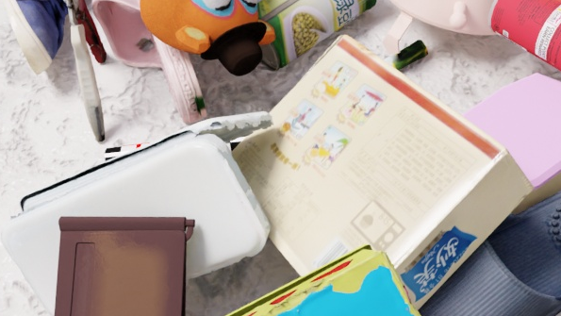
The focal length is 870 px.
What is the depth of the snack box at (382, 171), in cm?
62.8
